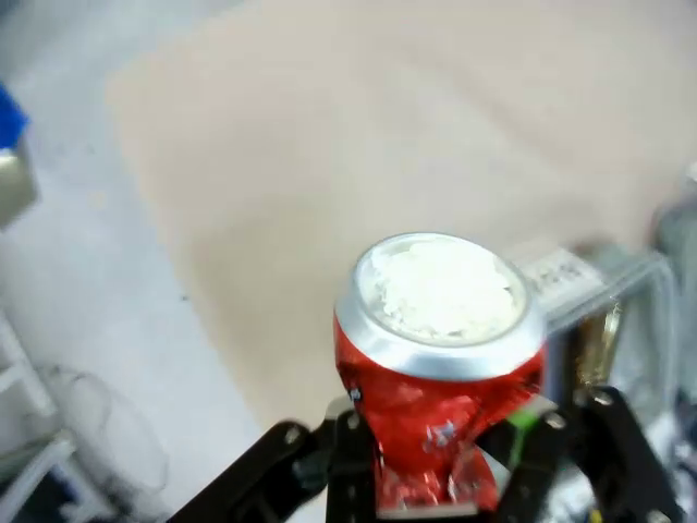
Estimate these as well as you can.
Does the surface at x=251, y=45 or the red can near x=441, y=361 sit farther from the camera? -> The surface at x=251, y=45
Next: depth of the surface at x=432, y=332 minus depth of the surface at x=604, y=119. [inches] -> -9.3 inches
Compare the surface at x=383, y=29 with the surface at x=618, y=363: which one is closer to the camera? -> The surface at x=383, y=29
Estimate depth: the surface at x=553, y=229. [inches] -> 13.8 inches
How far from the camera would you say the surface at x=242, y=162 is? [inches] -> 12.1 inches
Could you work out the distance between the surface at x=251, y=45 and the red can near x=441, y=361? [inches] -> 11.9 inches
